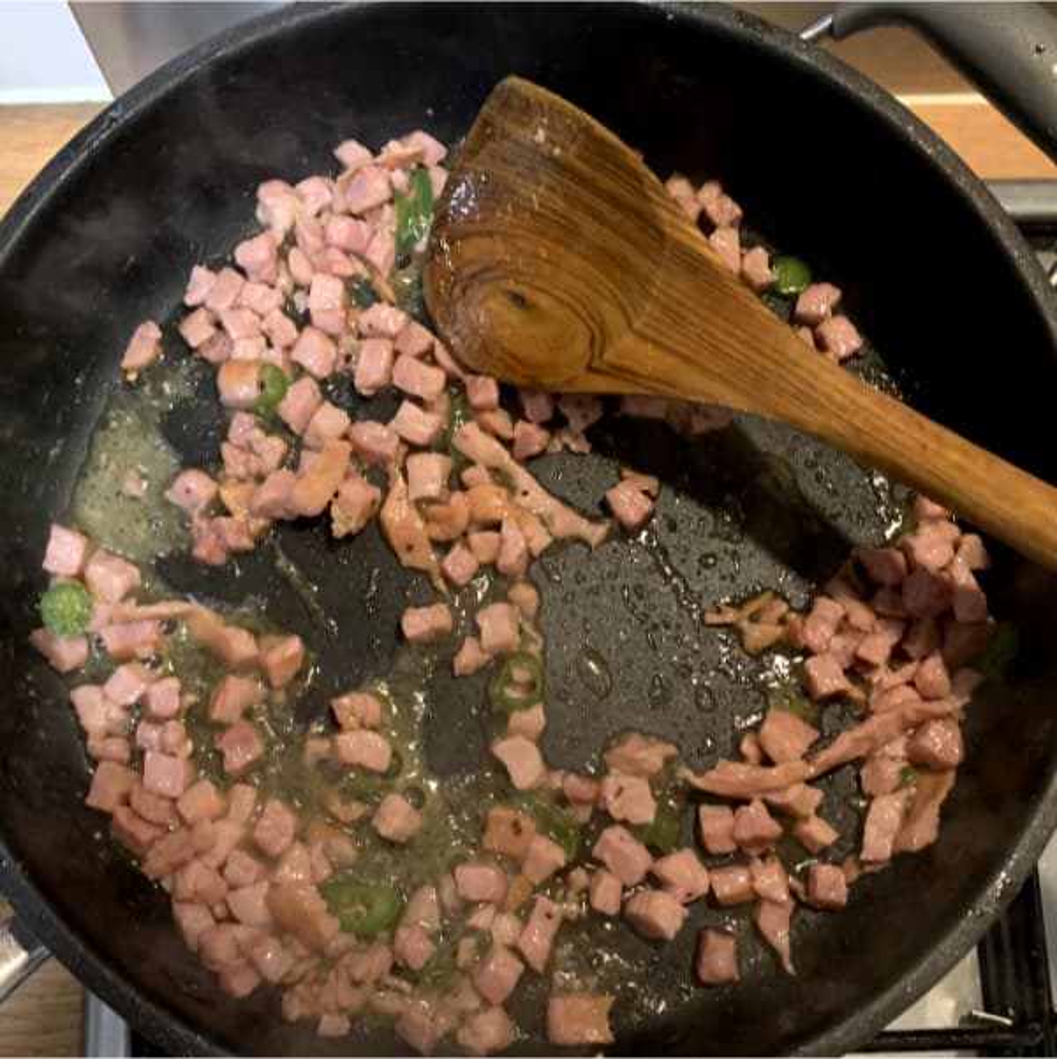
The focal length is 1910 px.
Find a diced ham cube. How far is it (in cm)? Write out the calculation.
Position in the image: (539, 933)
Edges: (532, 968), (548, 897)
Size in pixels = sqrt((548 - 532)**2 + (968 - 897)**2) = 73 px
True size ~ 1.9 cm
Distance = focal length * true size / size in pixels = 1910 * 1.9 / 73 = 49.7 cm
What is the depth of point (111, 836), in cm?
51.3
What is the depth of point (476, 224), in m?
0.541
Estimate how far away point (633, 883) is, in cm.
51.2
